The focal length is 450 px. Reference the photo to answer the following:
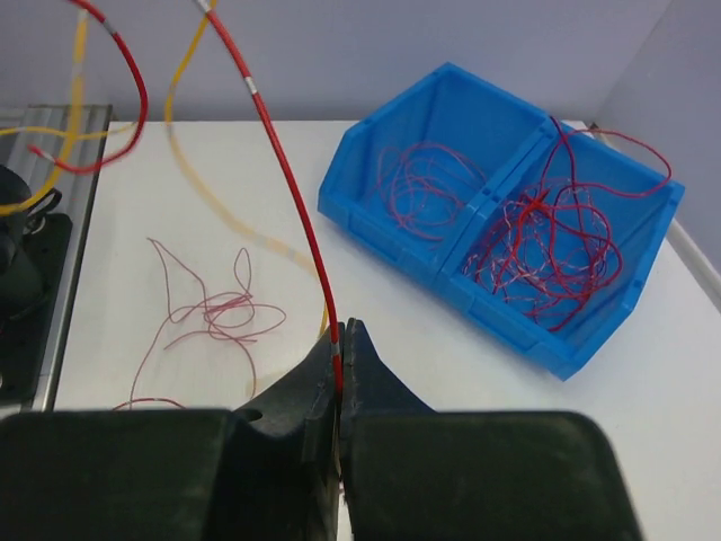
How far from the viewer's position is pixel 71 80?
0.538 m

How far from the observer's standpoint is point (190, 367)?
39.2 centimetres

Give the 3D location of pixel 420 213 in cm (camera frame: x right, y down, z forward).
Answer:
(7.0, -7.2, 53.7)

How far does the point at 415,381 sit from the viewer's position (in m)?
0.417

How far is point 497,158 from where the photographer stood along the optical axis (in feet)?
1.845

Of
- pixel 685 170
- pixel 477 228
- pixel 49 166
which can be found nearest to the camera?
pixel 477 228

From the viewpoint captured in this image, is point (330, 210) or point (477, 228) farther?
point (330, 210)

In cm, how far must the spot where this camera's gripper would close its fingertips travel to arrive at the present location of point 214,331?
29.9

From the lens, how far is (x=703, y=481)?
0.400 metres

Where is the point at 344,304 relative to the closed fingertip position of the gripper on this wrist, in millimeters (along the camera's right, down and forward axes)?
(-14, 12, 304)

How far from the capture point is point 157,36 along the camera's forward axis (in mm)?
512

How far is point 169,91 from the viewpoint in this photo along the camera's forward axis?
1.868 feet

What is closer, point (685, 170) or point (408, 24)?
point (408, 24)

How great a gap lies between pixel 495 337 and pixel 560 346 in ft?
0.198

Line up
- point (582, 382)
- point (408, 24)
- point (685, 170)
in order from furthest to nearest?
point (685, 170) > point (408, 24) > point (582, 382)

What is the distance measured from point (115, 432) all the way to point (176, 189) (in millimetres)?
524

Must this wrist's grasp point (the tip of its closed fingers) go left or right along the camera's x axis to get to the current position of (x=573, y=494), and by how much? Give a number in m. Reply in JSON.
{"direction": "right", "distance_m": 0.020}

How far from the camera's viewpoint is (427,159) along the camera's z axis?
1.943 ft

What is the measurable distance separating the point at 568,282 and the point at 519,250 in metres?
0.063

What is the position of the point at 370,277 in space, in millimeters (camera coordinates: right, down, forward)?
(8, 4, 477)

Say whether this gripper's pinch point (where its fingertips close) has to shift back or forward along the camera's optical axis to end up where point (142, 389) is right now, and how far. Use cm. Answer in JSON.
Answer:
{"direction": "forward", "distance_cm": 22.6}

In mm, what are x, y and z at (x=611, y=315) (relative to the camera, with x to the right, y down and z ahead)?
(209, 35, 371)

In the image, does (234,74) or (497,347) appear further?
(234,74)

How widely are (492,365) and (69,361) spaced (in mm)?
386

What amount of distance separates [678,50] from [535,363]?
488 millimetres

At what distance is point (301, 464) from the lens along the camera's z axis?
48 millimetres

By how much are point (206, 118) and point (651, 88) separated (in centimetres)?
63.8
